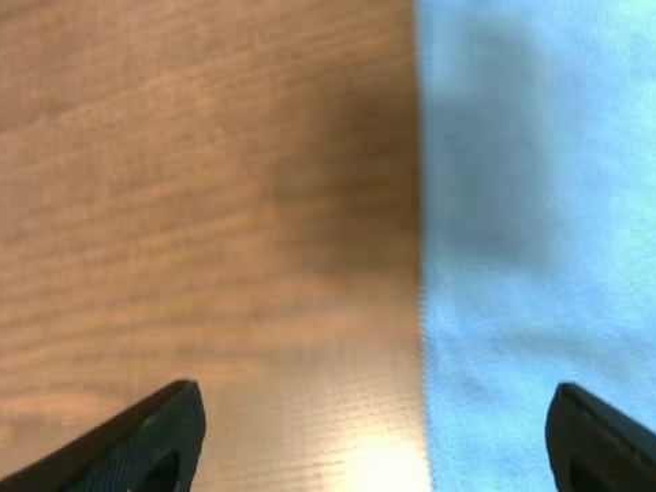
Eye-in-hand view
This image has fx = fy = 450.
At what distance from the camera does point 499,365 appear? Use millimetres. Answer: 164 millimetres
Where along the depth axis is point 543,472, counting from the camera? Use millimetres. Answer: 158 millimetres
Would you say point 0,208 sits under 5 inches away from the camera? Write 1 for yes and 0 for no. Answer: 0
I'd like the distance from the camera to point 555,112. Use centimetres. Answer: 16.4 centimetres
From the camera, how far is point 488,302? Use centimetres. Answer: 16.7 centimetres
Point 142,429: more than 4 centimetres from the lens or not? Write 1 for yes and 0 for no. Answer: 1
